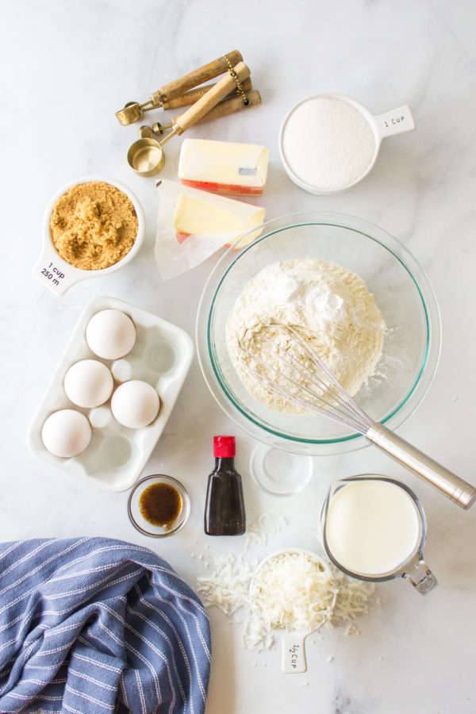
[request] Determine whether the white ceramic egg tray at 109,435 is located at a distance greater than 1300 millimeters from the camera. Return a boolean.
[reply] false
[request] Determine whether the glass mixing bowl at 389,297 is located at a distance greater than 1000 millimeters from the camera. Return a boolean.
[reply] false
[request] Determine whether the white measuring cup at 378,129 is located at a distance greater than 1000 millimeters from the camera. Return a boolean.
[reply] false
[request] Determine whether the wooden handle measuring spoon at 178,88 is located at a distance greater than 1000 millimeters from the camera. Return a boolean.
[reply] false
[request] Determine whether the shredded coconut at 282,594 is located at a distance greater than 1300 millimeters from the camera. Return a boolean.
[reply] false
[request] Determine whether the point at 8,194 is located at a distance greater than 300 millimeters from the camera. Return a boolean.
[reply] true
